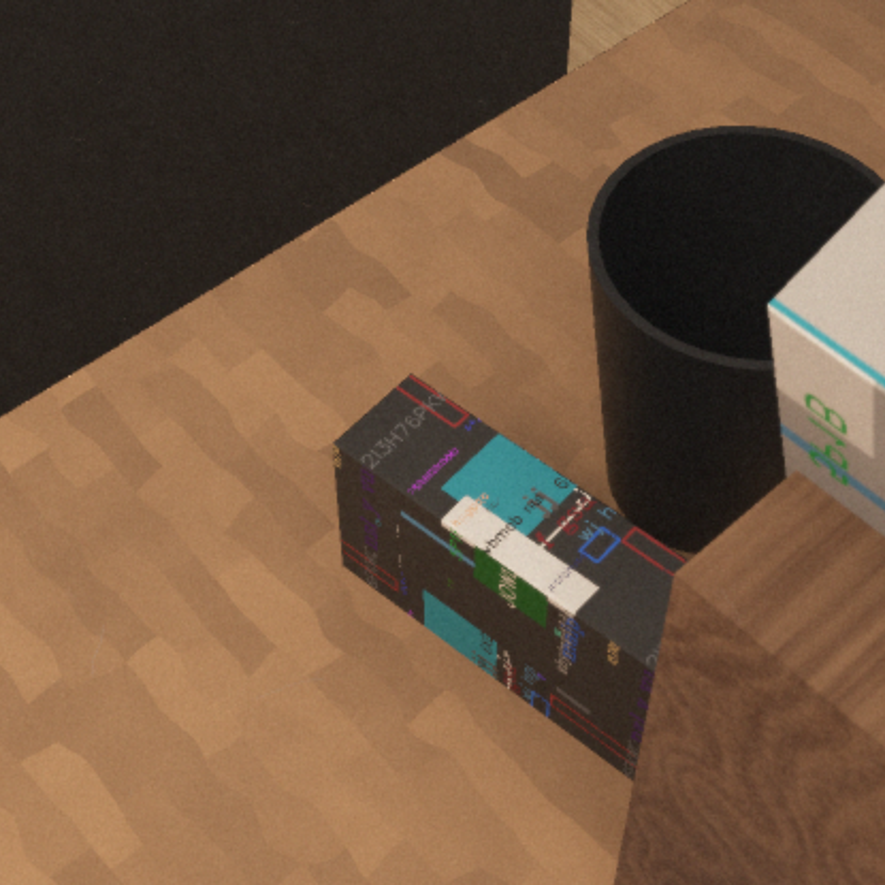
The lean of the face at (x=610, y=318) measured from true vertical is 7°.
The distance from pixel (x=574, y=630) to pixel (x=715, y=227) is 0.13 metres.
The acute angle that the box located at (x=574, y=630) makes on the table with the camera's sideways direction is 41°.
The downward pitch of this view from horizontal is 53°.
